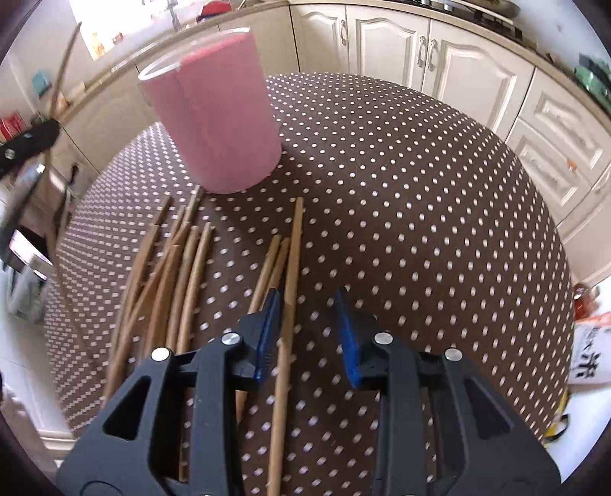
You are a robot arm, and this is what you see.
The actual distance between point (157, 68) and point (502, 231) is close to 280 mm.
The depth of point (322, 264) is 139 mm.
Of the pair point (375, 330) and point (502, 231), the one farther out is point (502, 231).
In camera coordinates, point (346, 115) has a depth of 210 mm.
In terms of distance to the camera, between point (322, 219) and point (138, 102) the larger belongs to point (138, 102).
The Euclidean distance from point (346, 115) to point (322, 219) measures 126 mm.
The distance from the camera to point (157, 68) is 110 mm.
